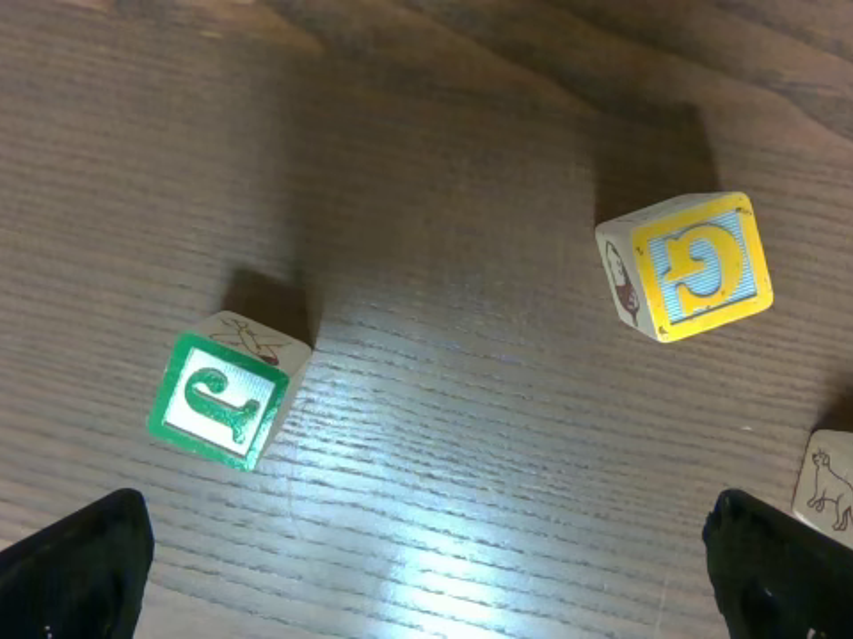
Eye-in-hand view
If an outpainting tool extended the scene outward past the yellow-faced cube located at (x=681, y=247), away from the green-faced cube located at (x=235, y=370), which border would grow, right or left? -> Right
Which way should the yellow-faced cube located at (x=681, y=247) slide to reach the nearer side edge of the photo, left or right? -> Right
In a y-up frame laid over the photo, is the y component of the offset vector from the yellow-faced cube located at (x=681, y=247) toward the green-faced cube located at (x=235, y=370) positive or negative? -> Negative
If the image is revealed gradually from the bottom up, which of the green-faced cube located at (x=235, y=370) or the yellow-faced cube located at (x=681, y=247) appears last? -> The yellow-faced cube
